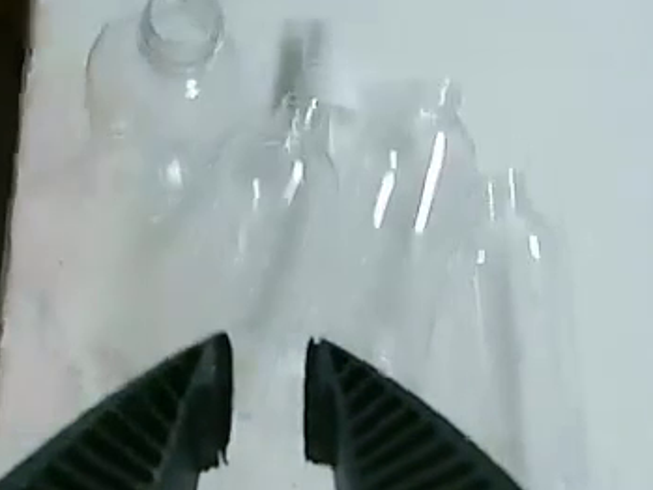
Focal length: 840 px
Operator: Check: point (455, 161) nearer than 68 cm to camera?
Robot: Yes
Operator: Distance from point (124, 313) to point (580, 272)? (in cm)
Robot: I get 18.7 cm.
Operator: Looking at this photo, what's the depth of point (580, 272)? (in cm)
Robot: I'd estimate 35.2 cm.
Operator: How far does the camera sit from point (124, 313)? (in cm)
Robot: Point (124, 313) sits about 28.3 cm away.
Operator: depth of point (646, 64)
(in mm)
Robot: The depth is 393 mm.
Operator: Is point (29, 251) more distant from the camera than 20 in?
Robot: No
